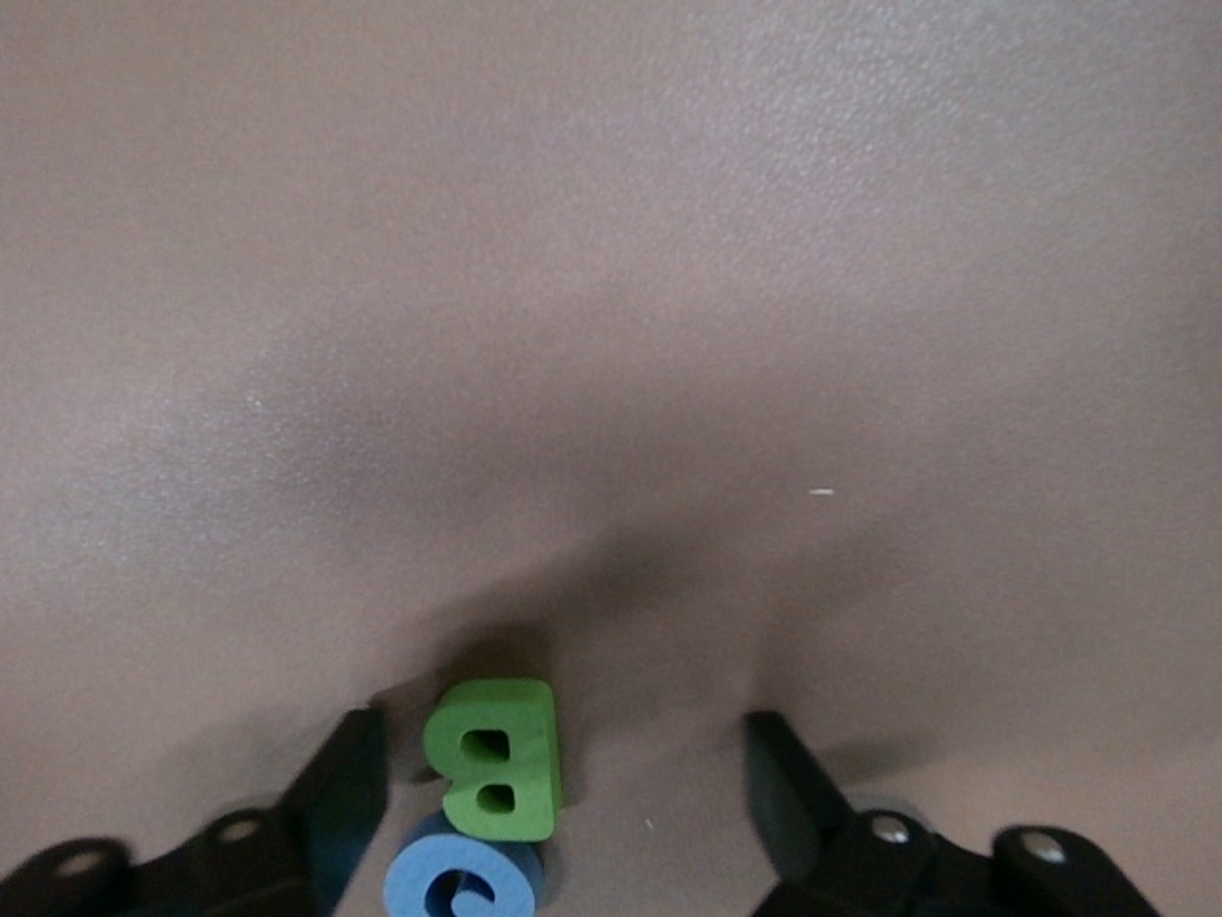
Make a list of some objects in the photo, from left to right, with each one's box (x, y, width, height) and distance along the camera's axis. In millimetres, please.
1. blue foam number: [384, 812, 160, 105], 148 mm
2. green foam letter B: [424, 678, 137, 164], 146 mm

